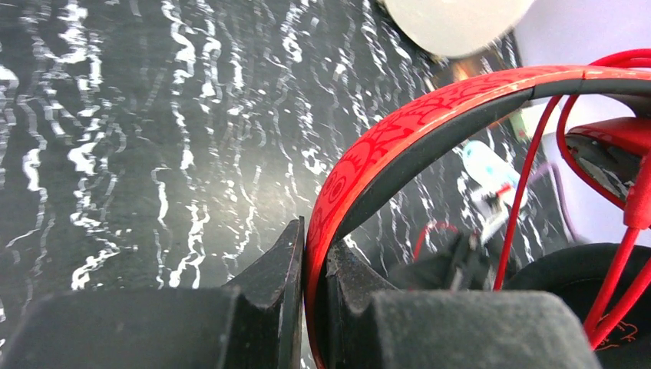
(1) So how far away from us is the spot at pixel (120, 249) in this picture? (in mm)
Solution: approximately 416 mm
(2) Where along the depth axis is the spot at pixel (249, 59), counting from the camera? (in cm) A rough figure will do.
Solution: approximately 52 cm
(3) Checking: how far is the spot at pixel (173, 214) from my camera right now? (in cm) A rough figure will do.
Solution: approximately 44 cm
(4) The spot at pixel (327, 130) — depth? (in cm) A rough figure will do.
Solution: approximately 54 cm
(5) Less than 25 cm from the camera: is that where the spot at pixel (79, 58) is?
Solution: no
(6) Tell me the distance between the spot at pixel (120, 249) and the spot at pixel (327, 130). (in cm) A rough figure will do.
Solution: approximately 34 cm
